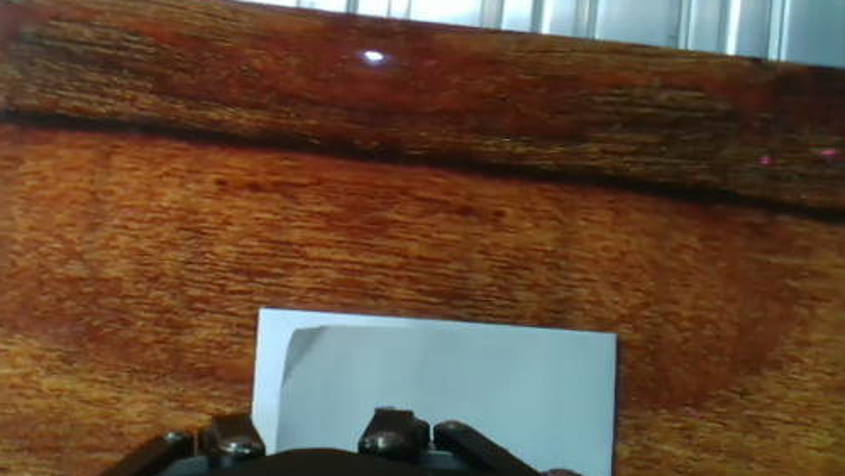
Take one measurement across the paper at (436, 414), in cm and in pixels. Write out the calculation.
Actual size ≈ 14.9 cm
Edges: (255, 400), (611, 428)
Apparent size = √((611 - 255)² + (428 - 400)²) = 357 px
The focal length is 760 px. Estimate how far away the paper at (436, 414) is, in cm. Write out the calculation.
Distance = focal length × actual size / apparent size = 760 × 14.9 / 357 = 31.7 cm
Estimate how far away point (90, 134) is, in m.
0.33
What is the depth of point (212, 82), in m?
0.33
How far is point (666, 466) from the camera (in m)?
0.32
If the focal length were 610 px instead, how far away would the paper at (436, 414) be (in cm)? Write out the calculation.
Distance = focal length × actual size / apparent size = 610 × 14.9 / 357 = 25.5 cm
